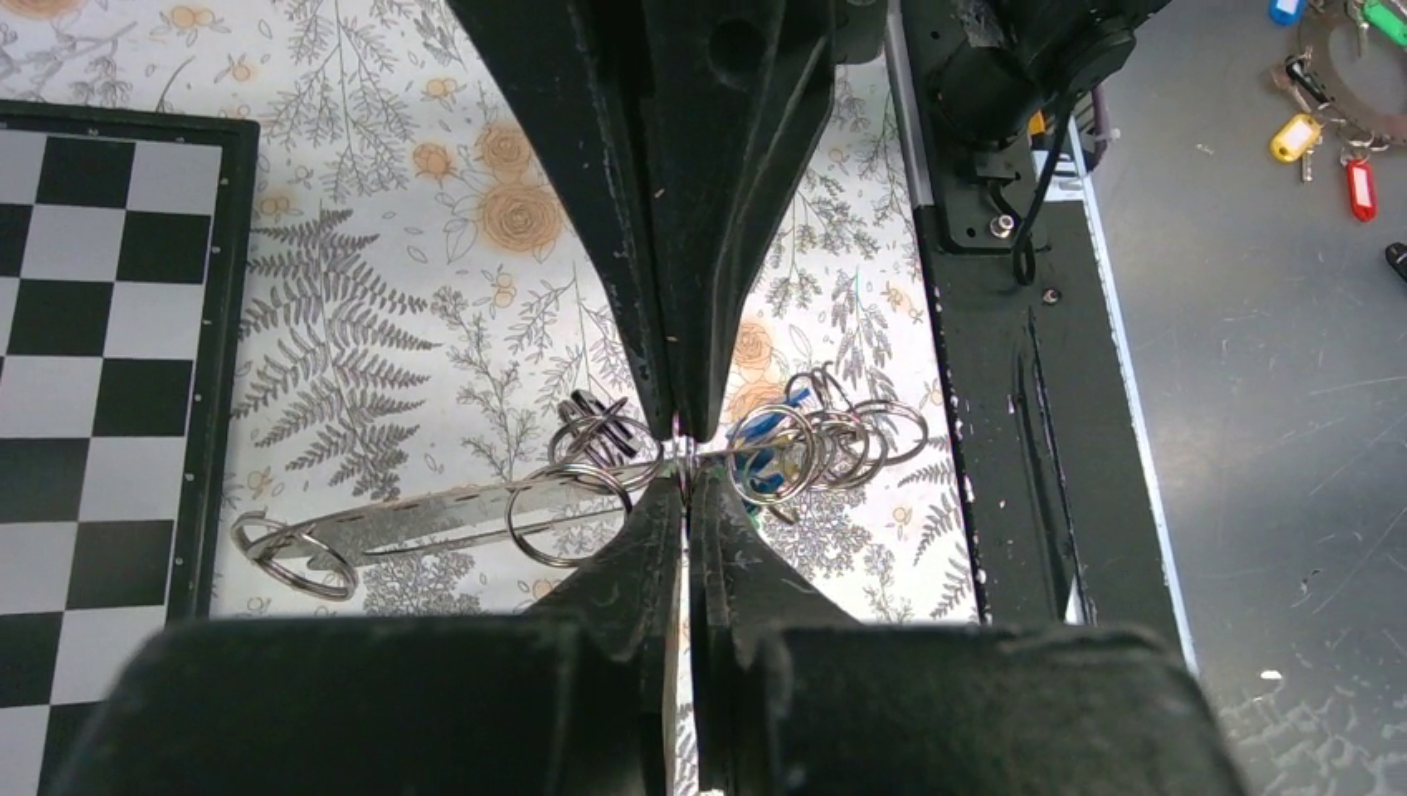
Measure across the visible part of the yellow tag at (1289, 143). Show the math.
True size ≈ 4.0 cm
Opposite edges: (1276, 157), (1313, 120)
Size in the image = √((1313 - 1276)² + (157 - 120)²) = 52 px
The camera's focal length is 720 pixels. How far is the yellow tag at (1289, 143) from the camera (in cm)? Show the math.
Depth = focal length · true size / size in the image = 720 · 4.0 / 52 = 55.4 cm
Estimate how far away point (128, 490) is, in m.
0.300
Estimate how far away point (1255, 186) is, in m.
0.503
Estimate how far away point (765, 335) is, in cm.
40.0
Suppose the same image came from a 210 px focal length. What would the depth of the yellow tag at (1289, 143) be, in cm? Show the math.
Depth = focal length · true size / size in the image = 210 · 4.0 / 52 = 16.2 cm
